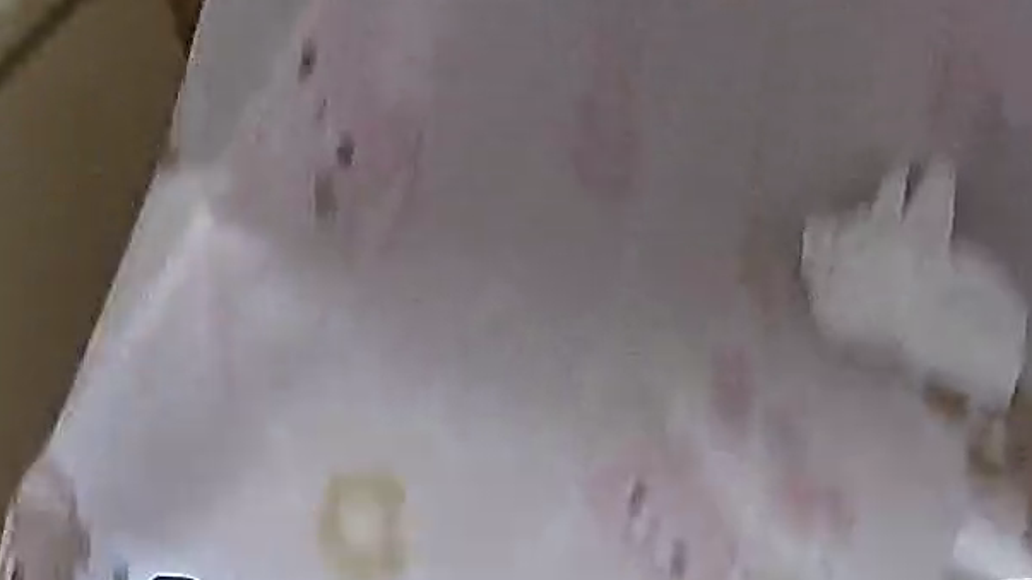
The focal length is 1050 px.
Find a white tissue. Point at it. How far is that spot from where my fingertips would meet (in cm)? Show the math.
Where the fingertips would meet: pixel (588, 578), depth ≈ 13.1 cm
White tissue: pixel (897, 284), depth ≈ 29.3 cm
Ahead = object depth - fingertip depth = 29.3 - 13.1 = 16.2 cm
Right of the fingertips ≈ 8.8 cm
Down from the fingertips ≈ -4.0 cm
Total distance = √(ahead² + right² + down²) = √(16.2² + 8.8² + (-4.0)²) = 18.9 cm
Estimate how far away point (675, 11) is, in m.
0.306
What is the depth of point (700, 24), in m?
0.306
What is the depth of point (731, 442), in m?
0.277
